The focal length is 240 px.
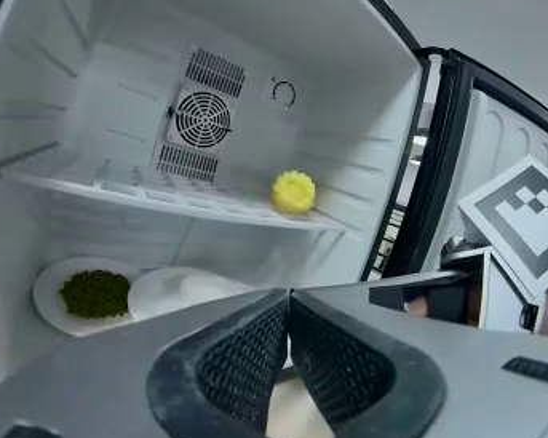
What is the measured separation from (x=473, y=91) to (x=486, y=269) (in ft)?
0.828

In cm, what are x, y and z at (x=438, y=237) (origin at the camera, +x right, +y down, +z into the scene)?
(19.6, 2.9, 26.0)

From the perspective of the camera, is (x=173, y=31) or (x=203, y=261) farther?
(x=203, y=261)

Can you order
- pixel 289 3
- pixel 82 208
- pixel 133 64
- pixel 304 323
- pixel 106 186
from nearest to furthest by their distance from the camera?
pixel 304 323 → pixel 106 186 → pixel 289 3 → pixel 133 64 → pixel 82 208

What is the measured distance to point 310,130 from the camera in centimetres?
38.8

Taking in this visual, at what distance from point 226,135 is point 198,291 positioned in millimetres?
233

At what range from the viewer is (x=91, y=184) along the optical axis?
0.159 metres

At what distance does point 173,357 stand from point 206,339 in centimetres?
1.2

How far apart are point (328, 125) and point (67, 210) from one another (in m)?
0.401

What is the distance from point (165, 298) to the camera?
301 mm

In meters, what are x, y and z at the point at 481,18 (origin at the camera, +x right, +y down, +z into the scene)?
(2.092, -1.873, 1.379)

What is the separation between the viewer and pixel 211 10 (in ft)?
0.747

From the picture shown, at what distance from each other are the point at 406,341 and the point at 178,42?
37.9 cm

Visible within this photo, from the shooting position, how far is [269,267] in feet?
1.465

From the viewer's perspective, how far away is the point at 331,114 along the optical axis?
350 mm

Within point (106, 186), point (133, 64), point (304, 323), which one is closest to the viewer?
point (304, 323)

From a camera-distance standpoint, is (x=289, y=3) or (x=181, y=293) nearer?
(x=289, y=3)

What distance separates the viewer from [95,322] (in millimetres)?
227

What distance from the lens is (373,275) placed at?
0.311 m

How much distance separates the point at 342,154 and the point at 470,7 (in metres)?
2.955

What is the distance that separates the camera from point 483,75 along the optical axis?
0.203 metres

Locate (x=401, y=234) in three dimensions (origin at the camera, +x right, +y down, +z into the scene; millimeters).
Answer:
(149, 22, 267)

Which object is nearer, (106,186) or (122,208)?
(106,186)
